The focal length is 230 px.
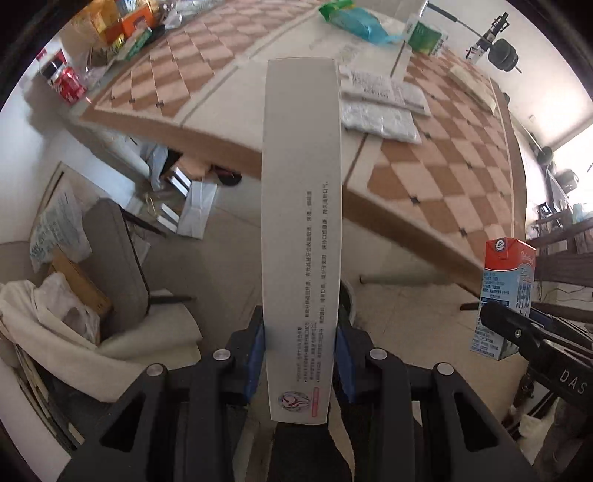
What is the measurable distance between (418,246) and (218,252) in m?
0.936

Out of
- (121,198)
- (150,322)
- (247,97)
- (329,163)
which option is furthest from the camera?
(121,198)

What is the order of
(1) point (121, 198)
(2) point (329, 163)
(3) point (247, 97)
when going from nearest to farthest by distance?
(2) point (329, 163) → (3) point (247, 97) → (1) point (121, 198)

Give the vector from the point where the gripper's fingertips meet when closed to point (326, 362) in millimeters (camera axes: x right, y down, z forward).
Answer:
(13, 20, -29)

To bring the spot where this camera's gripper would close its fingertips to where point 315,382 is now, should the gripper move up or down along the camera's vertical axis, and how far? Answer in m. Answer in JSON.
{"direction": "down", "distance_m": 0.034}

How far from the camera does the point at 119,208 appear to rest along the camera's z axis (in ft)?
1.841

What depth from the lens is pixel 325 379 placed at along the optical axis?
103 millimetres

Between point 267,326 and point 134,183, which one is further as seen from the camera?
point 134,183

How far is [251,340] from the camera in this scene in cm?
8.4

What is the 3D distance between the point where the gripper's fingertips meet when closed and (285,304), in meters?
0.033

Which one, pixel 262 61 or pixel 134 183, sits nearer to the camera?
pixel 262 61

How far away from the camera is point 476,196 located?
30.6 cm

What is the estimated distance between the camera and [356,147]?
301 mm

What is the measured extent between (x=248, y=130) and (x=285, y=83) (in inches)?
7.37

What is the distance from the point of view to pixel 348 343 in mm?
83

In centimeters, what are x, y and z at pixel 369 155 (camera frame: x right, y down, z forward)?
(10.2, -14.0, 30.0)

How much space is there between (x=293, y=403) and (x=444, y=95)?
646 millimetres

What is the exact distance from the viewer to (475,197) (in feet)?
1.004

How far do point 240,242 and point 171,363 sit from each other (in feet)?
2.096

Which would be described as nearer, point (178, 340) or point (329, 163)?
point (329, 163)

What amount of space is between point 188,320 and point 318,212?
839 millimetres

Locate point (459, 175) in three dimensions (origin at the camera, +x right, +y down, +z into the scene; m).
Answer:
(0.283, -0.134, 0.312)

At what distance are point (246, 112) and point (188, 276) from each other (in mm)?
935

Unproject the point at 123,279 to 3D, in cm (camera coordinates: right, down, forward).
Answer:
(-51.9, 8.4, 51.4)

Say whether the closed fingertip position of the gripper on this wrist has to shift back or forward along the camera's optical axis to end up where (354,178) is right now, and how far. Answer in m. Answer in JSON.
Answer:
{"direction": "forward", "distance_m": 0.158}

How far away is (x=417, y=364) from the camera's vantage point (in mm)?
964

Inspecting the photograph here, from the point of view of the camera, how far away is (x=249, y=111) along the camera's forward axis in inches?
10.01
